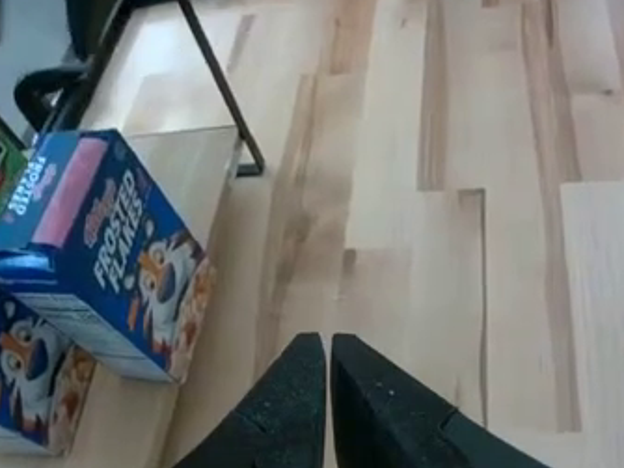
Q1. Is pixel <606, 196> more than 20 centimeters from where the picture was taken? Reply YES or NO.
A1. YES

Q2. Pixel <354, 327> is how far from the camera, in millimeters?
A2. 358 millimeters

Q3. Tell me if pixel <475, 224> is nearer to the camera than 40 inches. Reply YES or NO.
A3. YES

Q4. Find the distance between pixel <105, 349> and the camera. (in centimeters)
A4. 28.8 centimeters

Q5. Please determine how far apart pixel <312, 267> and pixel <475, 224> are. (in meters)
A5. 0.105 meters

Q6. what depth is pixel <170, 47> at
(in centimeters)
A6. 57.8 centimeters

